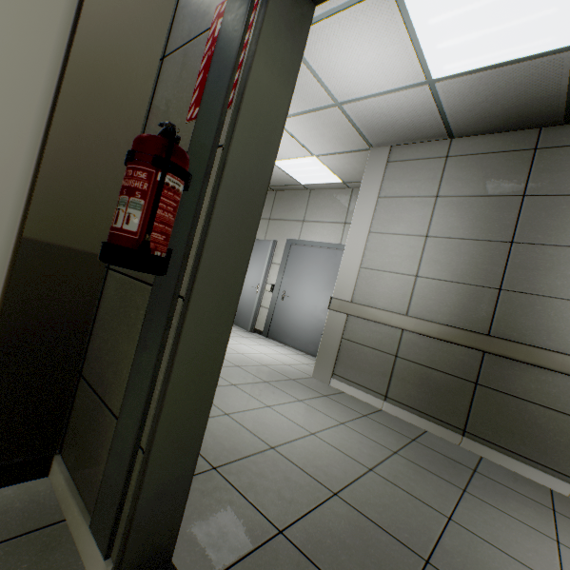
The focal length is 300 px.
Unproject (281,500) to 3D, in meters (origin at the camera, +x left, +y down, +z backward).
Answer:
(0.02, 1.12, -1.57)

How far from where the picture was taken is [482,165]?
3.42m

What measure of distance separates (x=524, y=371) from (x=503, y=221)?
1500 millimetres

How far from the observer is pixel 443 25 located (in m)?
2.34

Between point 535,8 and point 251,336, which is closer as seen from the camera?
point 535,8

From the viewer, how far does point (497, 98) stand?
114 inches

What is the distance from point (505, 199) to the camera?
127 inches

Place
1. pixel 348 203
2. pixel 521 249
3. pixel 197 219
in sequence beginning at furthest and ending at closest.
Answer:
pixel 348 203
pixel 521 249
pixel 197 219

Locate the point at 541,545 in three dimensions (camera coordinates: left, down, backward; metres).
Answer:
(-1.49, 1.51, -1.78)

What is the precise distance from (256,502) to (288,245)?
215 inches

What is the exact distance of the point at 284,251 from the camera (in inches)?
262

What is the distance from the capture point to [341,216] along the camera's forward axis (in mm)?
5935

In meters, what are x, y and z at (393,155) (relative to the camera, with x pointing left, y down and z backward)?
(-1.44, -1.72, -4.10)

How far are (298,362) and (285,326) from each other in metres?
1.40

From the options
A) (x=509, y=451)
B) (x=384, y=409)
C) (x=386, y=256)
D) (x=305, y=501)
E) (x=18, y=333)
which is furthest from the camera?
(x=386, y=256)

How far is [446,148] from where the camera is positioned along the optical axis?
3695 millimetres

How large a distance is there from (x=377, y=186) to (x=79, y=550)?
4288 millimetres

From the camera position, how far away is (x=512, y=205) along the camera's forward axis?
319 cm

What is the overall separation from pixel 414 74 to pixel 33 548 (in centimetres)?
395

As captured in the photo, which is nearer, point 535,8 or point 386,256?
point 535,8

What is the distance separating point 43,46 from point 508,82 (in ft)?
11.3

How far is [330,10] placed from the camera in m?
2.46

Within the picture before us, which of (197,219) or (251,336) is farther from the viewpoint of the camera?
(251,336)
